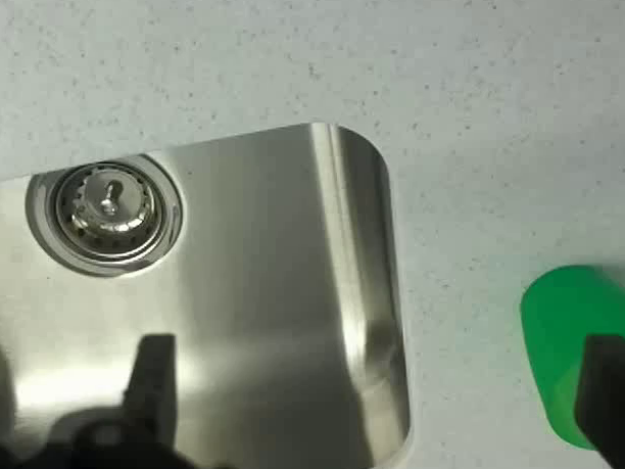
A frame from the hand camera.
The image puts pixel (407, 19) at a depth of 358mm.
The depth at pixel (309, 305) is 617mm.
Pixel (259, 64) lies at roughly 360mm from the camera.
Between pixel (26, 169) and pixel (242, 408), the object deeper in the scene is pixel (242, 408).
